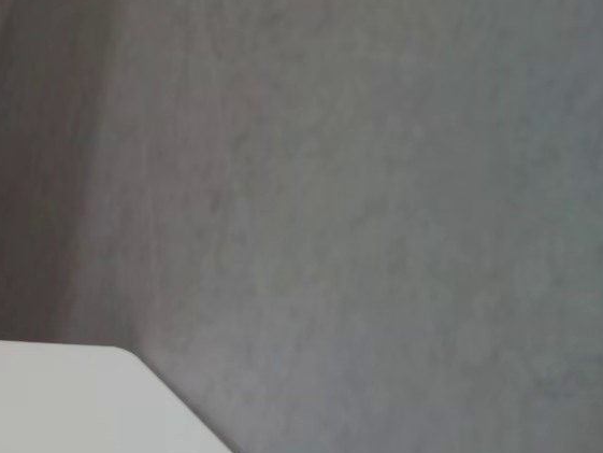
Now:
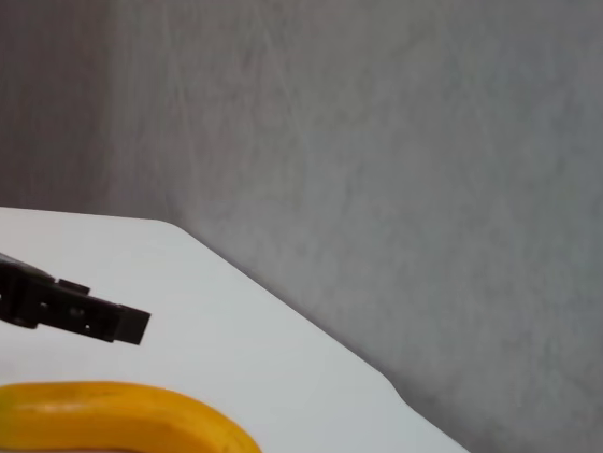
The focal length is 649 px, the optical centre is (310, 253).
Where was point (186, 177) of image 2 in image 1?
[147, 303]
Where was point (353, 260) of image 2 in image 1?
[298, 415]
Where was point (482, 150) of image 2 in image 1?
[424, 327]
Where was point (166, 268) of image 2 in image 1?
[110, 409]
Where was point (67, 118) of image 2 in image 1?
[41, 226]
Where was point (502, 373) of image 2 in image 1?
out of view
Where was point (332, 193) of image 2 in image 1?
[284, 343]
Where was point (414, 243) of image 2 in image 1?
[357, 408]
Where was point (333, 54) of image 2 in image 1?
[295, 210]
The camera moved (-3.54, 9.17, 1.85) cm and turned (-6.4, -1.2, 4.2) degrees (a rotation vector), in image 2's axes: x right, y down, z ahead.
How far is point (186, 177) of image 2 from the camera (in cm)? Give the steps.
Match in image 1: (147, 303)
Lens distortion: small
Without the rotation = (147, 303) rotated by (6.4, 1.2, -4.2) degrees = (163, 242)
Disparity in y = 242 - 177 = 65 px
Pixels from centre = 242 - 253 = -11 px
Depth = (focal length * move down - pixels from centre * move ahead) / disparity = (649 * 9.17 - (-11) * 1.85) / 65 = (5951.33 - (-20.35)) / 65 = 5971.68 / 65 = 91.9 cm
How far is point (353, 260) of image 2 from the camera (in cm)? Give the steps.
Match in image 1: (298, 415)
Lens distortion: small
Without the rotation = (298, 415) rotated by (6.4, 1.2, -4.2) degrees = (321, 340)
Disparity in y = 340 - 260 = 80 px
Pixels from centre = 340 - 253 = 87 px
Depth = (focal length * move down - pixels from centre * move ahead) / disparity = (649 * 9.17 - 87 * 1.85) / 80 = (5951.33 - 160.95) / 80 = 5790.38 / 80 = 72.4 cm
